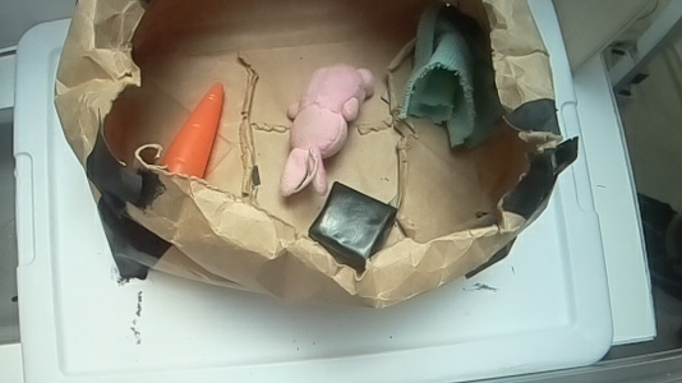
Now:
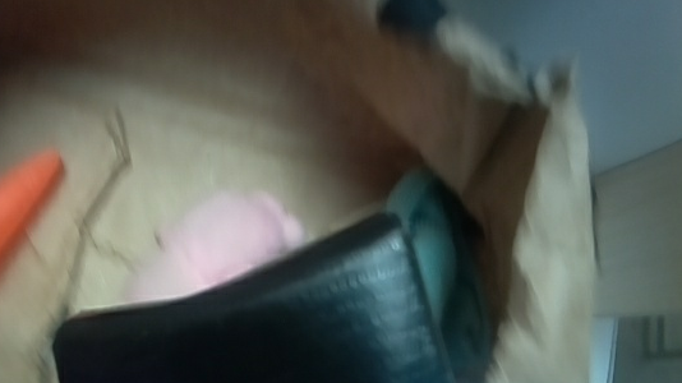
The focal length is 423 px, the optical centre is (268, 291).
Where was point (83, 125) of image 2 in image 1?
[225, 65]
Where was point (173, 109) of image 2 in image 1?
[270, 37]
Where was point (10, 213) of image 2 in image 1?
[210, 121]
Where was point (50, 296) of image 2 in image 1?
[246, 160]
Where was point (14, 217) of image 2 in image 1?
[212, 123]
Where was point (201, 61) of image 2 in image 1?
[277, 4]
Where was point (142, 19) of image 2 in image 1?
out of view
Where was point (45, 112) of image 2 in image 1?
[201, 66]
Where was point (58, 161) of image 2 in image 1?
[222, 87]
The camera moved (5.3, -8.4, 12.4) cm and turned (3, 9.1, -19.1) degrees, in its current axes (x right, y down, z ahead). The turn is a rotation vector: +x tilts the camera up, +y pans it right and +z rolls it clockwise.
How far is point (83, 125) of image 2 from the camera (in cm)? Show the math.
In image 1: (225, 65)
Lens distortion: small
Without the rotation = (225, 65) rotated by (-3, -9.1, 19.1) degrees = (232, 77)
Disparity in x = 232 - 83 = 149 px
Pixels from centre = 232 - 268 = -36 px
Depth = (focal length * move right - pixels from centre * move ahead) / disparity = (423 * 5.3 - (-36) * 12.4) / 149 = (2241.9 - (-446.4)) / 149 = 2688.3 / 149 = 18.0 cm
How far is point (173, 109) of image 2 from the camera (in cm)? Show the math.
In image 1: (270, 37)
Lens distortion: small
Without the rotation = (270, 37) rotated by (-3, -9.1, 19.1) degrees = (282, 70)
Disparity in x = 282 - 173 = 109 px
Pixels from centre = 282 - 268 = 14 px
Depth = (focal length * move right - pixels from centre * move ahead) / disparity = (423 * 5.3 - 14 * 12.4) / 109 = (2241.9 - 173.6) / 109 = 2068.3 / 109 = 19.0 cm
